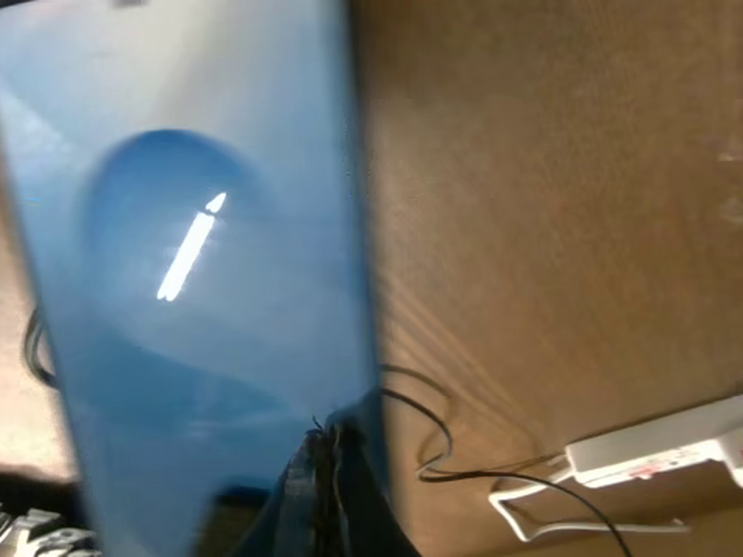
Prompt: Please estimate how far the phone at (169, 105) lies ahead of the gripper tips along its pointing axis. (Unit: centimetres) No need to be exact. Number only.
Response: 9

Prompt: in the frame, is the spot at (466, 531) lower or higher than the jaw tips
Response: lower

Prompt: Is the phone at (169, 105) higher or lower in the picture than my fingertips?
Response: higher

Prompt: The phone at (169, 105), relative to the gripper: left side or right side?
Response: left

